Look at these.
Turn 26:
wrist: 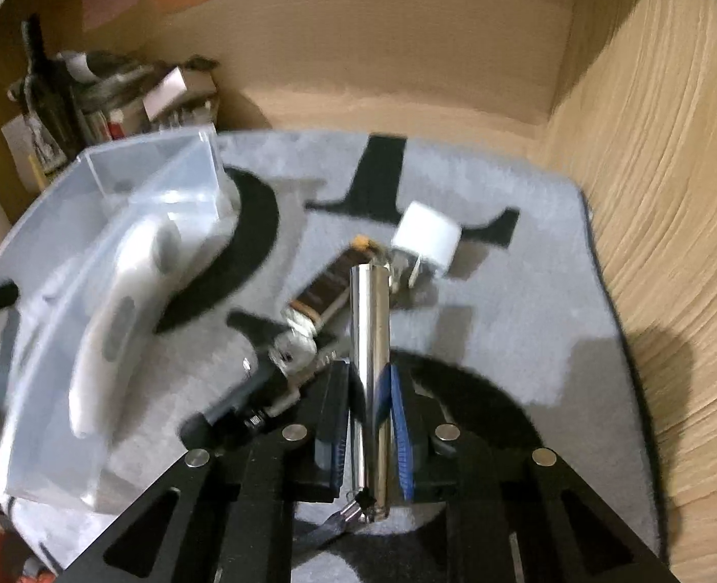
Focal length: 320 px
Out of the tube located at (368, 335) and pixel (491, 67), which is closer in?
tube located at (368, 335)

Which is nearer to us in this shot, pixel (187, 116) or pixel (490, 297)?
pixel (490, 297)

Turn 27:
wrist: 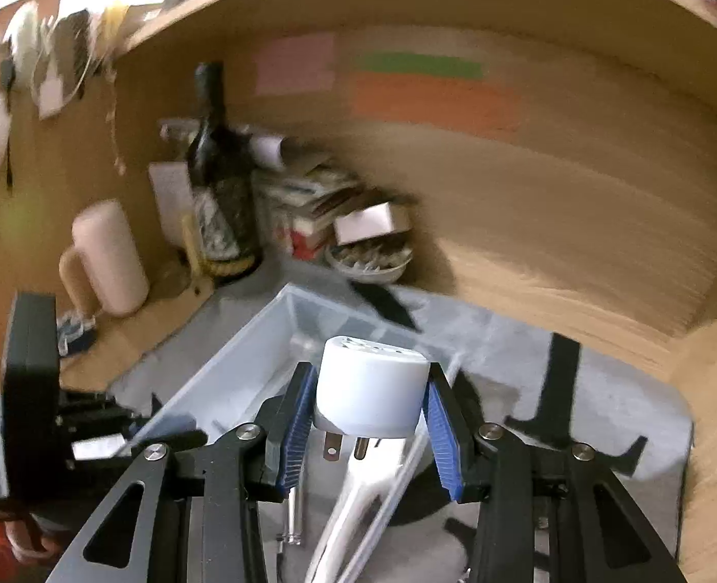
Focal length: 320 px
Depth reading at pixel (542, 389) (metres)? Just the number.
0.277

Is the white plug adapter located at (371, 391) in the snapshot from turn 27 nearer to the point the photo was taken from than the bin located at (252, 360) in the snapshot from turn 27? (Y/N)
Y

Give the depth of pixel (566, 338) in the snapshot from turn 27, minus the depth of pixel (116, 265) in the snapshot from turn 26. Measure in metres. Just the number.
0.165

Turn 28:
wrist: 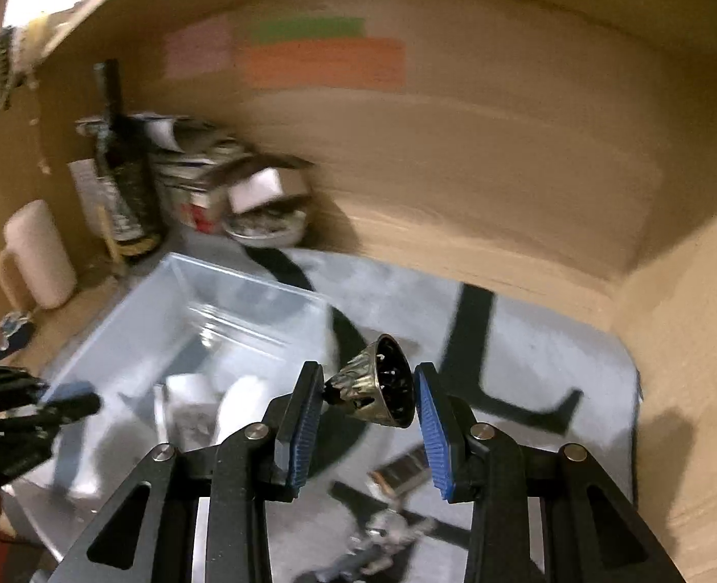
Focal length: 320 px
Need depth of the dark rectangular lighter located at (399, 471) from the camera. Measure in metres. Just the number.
0.191

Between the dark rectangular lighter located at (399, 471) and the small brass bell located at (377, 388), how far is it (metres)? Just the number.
0.129

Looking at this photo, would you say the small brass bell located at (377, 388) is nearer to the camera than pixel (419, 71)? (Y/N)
Y

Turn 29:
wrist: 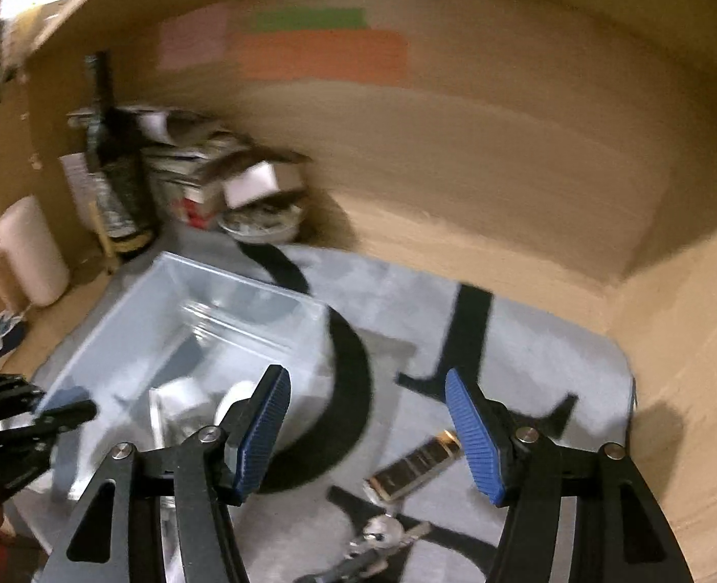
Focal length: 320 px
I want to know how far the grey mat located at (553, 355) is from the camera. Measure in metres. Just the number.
0.271

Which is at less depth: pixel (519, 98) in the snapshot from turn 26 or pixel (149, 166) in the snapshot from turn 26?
pixel (149, 166) in the snapshot from turn 26

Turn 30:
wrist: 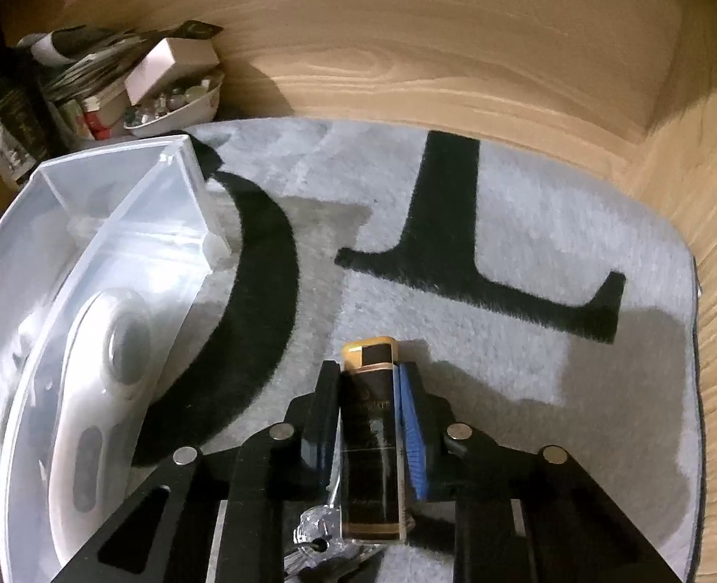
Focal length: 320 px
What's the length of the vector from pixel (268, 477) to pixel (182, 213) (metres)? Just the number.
0.137

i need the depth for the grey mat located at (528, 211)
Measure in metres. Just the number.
0.180

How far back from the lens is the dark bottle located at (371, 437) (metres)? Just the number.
0.098

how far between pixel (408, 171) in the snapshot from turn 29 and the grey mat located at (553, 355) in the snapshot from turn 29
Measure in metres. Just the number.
0.256

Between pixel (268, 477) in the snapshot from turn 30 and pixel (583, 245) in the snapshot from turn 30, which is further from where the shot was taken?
pixel (583, 245) in the snapshot from turn 30

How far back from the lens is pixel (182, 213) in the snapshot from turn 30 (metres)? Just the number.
0.144

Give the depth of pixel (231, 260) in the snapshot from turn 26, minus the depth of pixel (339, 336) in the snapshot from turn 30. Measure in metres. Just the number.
0.068

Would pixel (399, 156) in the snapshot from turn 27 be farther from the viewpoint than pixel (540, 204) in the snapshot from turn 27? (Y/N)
Y

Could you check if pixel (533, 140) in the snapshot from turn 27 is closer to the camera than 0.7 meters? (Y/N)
Y

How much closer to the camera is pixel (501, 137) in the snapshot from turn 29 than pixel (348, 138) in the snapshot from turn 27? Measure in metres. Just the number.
0.122

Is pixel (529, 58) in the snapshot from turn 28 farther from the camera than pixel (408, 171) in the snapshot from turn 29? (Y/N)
N

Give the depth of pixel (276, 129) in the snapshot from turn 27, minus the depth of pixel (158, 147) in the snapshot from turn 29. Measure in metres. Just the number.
0.134

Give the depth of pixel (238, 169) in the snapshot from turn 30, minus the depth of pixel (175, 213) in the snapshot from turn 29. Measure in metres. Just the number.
-0.145

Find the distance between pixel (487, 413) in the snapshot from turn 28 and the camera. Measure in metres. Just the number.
0.236

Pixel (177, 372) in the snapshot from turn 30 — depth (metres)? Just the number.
0.131

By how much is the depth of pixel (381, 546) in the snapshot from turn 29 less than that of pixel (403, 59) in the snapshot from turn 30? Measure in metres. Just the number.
0.063

